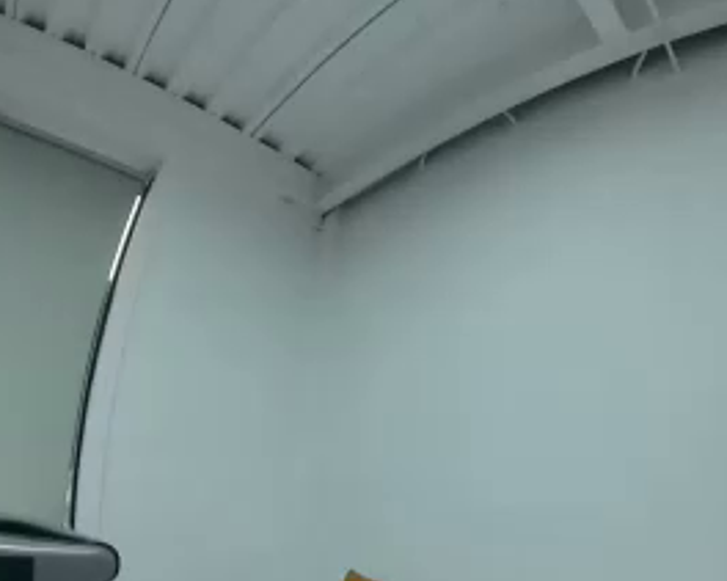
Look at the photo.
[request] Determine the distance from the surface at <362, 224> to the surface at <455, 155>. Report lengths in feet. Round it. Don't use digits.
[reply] two feet
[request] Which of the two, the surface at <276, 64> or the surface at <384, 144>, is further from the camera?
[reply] the surface at <384, 144>
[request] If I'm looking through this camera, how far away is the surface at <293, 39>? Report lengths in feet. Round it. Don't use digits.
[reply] six feet
